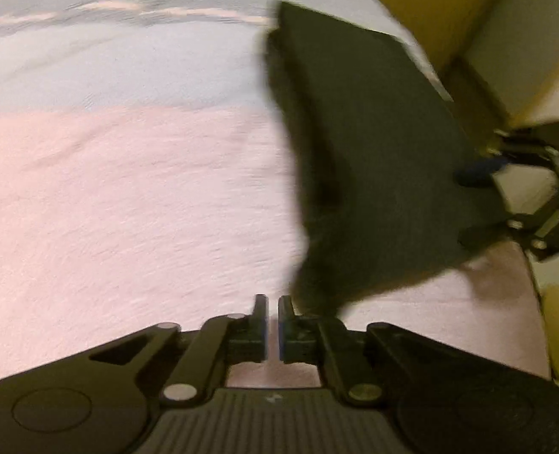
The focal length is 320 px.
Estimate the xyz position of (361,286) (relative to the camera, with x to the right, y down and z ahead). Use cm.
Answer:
(5.3, 3.8, 19.9)

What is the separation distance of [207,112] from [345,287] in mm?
200

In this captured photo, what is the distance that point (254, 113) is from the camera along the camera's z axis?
291 millimetres

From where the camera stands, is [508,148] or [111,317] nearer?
[111,317]

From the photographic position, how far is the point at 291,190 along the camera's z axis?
0.252 meters

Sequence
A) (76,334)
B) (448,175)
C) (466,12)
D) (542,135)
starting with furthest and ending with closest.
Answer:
1. (466,12)
2. (448,175)
3. (542,135)
4. (76,334)

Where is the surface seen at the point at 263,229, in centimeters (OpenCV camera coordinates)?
(-1.2, 0.2, 22.6)

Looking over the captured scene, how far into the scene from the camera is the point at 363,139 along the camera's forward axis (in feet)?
0.785

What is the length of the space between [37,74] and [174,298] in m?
0.324

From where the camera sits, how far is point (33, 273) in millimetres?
162

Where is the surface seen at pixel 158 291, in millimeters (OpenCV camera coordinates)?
(-75, 40, 184)

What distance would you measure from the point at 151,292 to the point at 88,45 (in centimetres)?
34.4

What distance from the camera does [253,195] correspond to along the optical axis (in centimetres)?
24.0

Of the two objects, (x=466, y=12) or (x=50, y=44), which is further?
(x=466, y=12)

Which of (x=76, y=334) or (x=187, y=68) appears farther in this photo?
(x=187, y=68)

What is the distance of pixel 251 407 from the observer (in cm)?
5.9

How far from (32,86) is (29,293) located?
250 millimetres

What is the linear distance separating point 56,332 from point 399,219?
0.247 meters

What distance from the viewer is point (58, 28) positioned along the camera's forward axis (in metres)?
0.314

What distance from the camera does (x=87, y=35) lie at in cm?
31.4

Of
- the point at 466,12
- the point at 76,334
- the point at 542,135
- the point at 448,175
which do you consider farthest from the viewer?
the point at 466,12

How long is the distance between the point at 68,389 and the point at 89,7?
1.885ft

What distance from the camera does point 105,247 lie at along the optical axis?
7.39 inches
